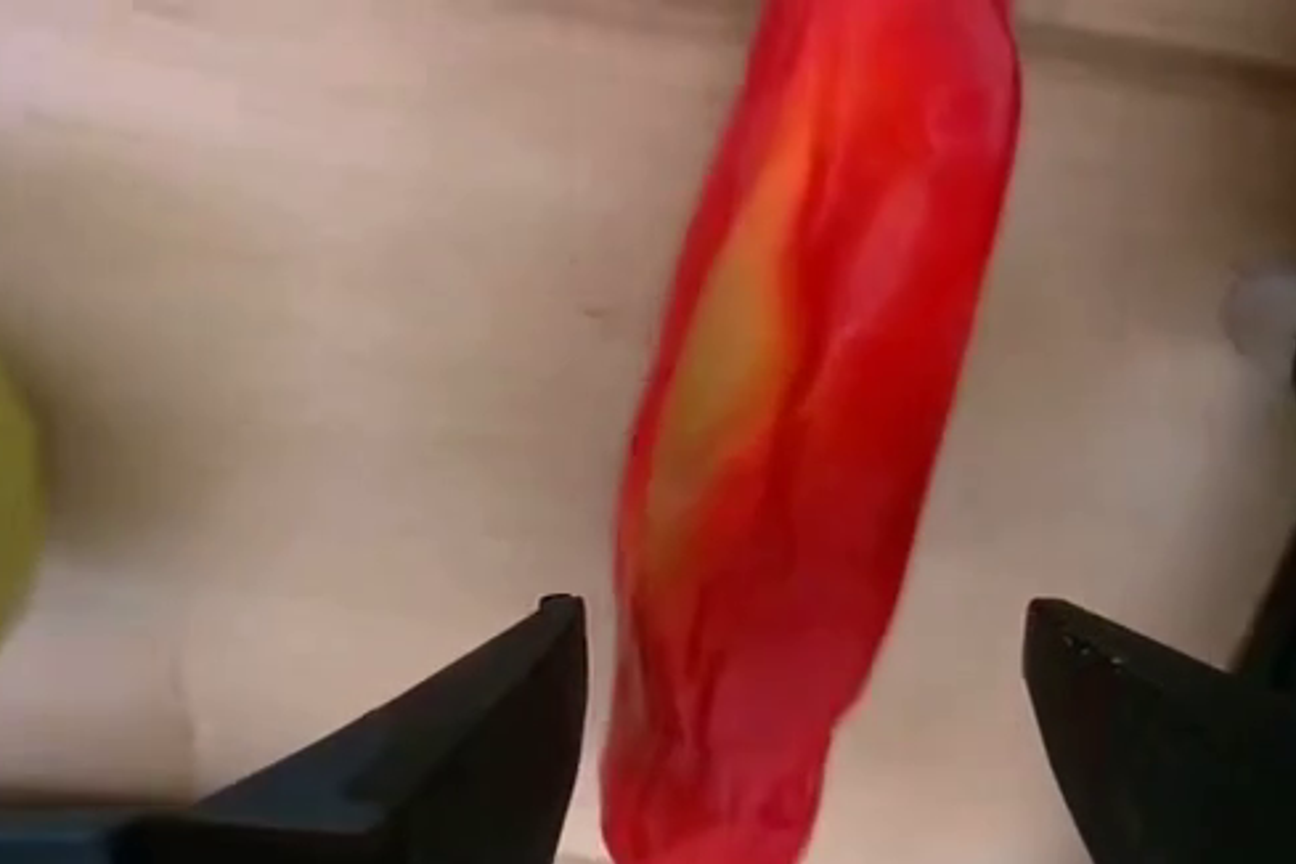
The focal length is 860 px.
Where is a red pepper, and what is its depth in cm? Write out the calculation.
Position in the image: (785, 449)
Edges: (644, 396), (930, 476)
Apparent size = √((930 − 644)² + (476 − 396)²) = 297 px
True size ≈ 3.3 cm
Distance from the camera = focal length × true size / apparent size = 860 × 3.3 / 297 = 9.6 cm
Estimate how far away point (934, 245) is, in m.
0.09
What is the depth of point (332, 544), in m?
0.13
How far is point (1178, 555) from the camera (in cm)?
13.0
